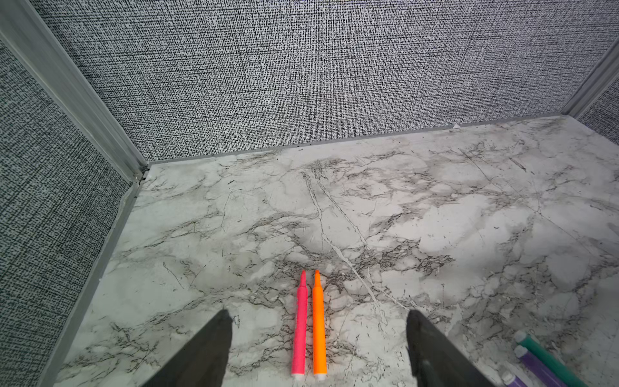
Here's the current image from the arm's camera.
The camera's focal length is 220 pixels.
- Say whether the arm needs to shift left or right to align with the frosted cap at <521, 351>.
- Right
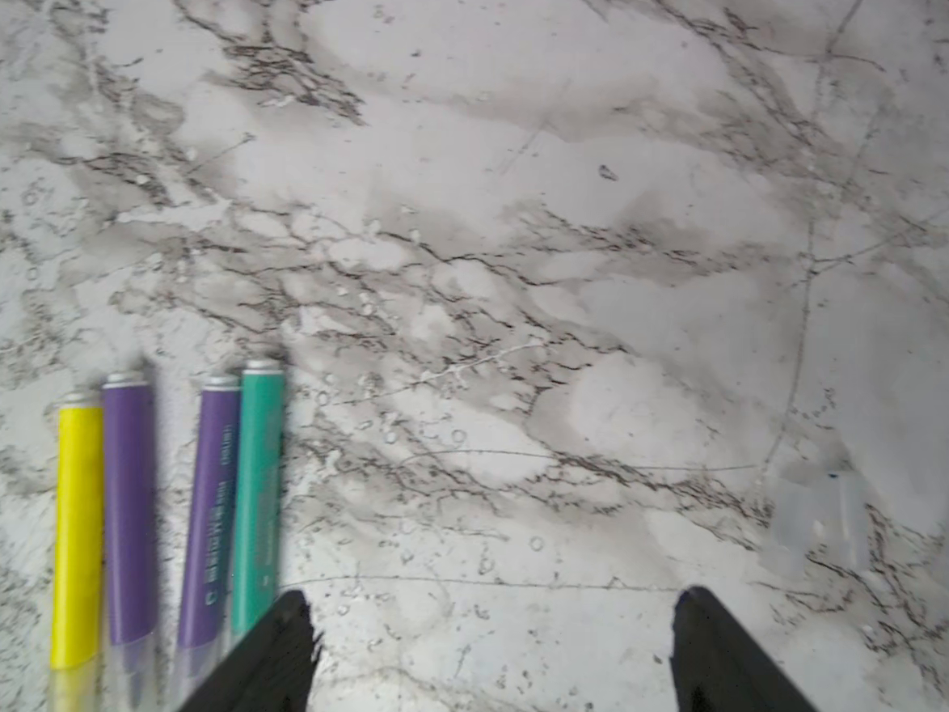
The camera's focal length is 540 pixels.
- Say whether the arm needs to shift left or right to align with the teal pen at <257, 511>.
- Left
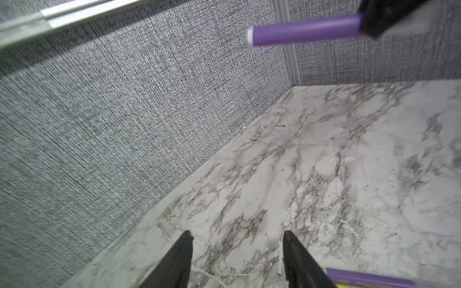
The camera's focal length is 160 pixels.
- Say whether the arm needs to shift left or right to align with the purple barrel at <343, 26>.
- Right
